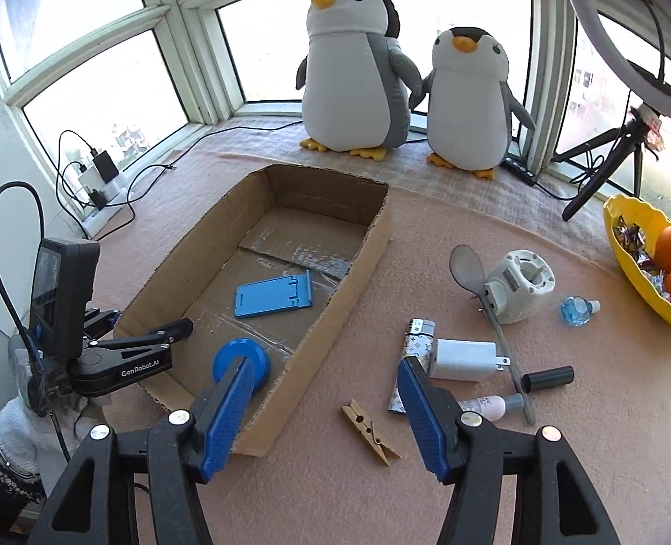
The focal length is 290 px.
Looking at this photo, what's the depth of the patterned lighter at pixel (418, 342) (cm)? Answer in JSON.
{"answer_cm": 22.2}
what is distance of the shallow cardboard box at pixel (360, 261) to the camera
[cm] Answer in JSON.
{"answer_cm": 22.3}
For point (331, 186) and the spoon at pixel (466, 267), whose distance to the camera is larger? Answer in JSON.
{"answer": "point (331, 186)"}
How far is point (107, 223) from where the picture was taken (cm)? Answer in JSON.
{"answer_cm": 44.0}
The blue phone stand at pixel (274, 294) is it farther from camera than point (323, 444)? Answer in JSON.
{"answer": true}
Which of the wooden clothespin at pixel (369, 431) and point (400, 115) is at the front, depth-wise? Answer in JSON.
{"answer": "wooden clothespin at pixel (369, 431)"}
